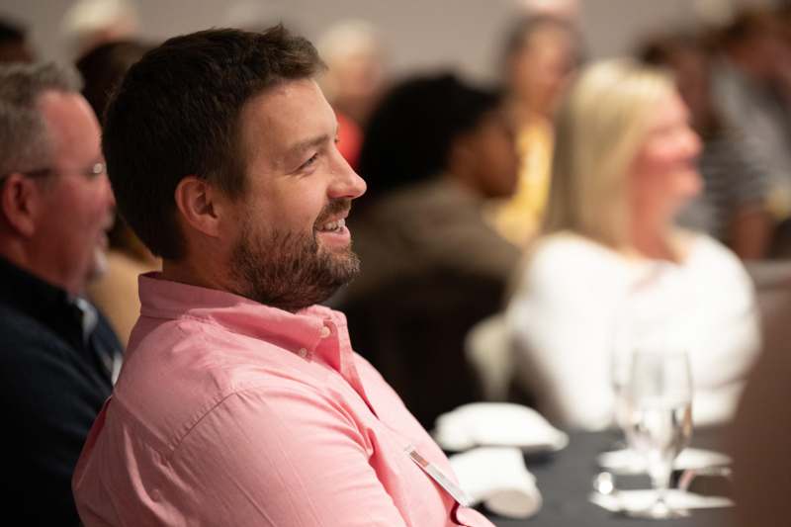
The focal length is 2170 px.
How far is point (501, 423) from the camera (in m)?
3.645
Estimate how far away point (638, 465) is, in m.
3.570
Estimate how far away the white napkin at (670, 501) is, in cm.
314.6
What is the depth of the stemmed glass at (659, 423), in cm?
308.9
